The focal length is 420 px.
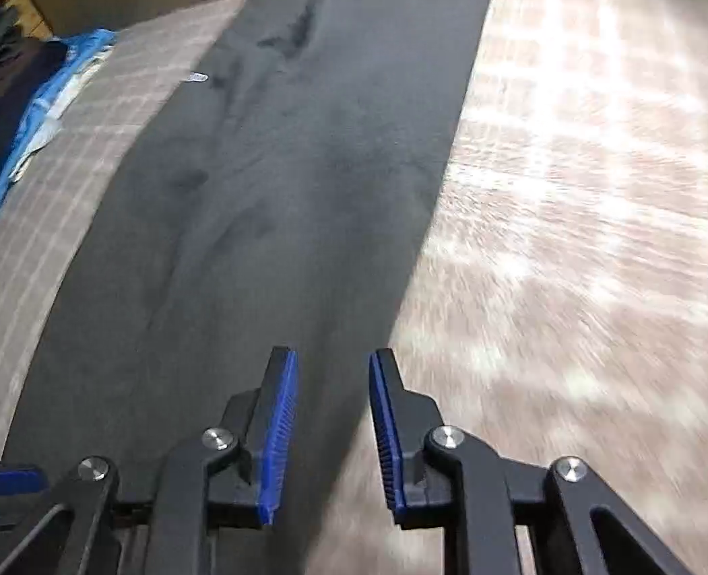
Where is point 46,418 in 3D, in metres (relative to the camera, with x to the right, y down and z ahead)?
(-0.199, 0.093, 0.209)

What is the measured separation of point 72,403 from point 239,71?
266 millimetres

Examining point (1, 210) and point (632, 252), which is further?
point (1, 210)

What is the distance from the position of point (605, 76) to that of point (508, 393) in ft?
0.625

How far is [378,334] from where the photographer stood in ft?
0.568

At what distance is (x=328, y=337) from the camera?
177 mm

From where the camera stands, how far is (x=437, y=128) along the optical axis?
206 mm

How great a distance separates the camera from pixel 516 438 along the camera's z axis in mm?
141

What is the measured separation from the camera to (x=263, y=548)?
0.147 metres

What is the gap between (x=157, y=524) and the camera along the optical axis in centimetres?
5.6

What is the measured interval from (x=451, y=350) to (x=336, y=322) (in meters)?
0.050

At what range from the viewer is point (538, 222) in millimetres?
171

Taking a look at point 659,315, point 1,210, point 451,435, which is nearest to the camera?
point 451,435

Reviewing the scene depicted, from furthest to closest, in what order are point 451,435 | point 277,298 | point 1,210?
point 1,210
point 277,298
point 451,435

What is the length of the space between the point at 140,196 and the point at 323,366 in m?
0.183

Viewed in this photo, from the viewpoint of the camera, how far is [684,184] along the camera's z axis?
0.153m

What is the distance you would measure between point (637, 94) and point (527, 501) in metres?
0.227

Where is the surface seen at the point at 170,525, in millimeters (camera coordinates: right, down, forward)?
(-30, 41, 57)

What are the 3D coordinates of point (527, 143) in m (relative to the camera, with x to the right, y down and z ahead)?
(0.089, -0.071, 0.188)

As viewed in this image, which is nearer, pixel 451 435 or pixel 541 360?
pixel 451 435

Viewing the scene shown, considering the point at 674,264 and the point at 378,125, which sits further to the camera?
the point at 378,125

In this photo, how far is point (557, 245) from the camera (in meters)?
0.165

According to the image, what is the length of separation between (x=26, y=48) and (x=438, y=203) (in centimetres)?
52.0
